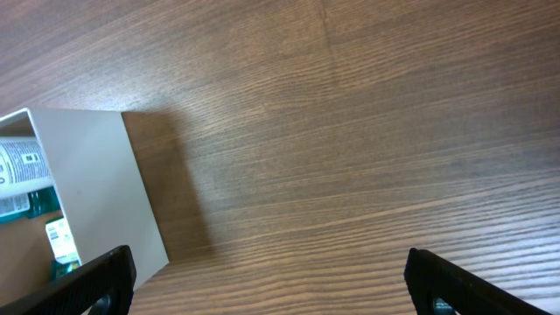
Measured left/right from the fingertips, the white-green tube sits 0.225 m left.
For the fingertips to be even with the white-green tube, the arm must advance 0.148 m.
